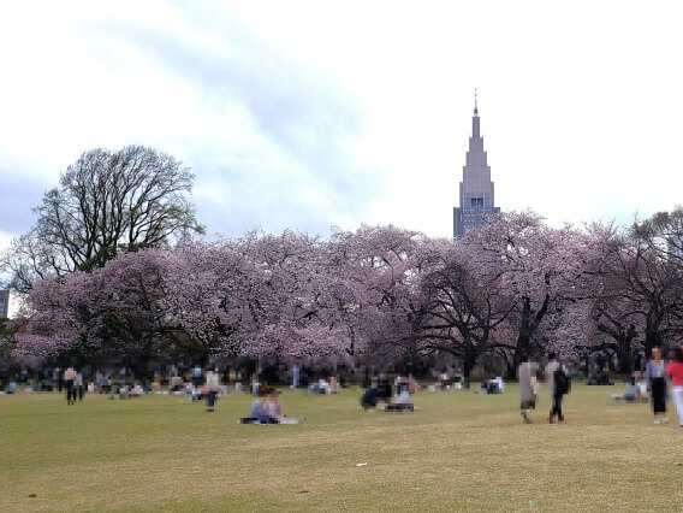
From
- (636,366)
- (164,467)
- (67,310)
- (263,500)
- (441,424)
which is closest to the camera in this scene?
(263,500)

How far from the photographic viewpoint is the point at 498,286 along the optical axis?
47.8 m

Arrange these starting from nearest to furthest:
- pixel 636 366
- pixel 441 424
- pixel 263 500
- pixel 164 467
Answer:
1. pixel 263 500
2. pixel 164 467
3. pixel 441 424
4. pixel 636 366

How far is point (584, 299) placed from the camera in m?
46.1

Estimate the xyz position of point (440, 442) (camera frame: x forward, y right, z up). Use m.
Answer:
(12.59, 1.73, -3.24)

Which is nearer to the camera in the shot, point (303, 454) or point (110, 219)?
point (303, 454)

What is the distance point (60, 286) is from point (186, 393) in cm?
2186

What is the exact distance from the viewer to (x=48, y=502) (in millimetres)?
8204

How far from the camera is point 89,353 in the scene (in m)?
48.4

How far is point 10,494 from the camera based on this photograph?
29.0 ft

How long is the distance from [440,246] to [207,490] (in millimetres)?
41958

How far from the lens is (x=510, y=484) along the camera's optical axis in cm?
829

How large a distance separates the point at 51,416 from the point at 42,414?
29.2 inches

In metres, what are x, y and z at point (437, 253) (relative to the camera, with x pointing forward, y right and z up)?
(48.83, 6.47, 0.20)

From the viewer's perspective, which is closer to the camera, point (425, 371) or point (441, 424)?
point (441, 424)

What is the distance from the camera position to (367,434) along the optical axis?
14.4 metres

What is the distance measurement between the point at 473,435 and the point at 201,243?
120 feet

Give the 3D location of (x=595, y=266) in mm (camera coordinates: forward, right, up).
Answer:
(46329, 16317, -658)

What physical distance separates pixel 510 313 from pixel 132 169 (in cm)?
2817

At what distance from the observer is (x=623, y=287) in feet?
142

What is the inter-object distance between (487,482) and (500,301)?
134ft

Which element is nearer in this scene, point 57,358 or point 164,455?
point 164,455

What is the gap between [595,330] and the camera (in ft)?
149
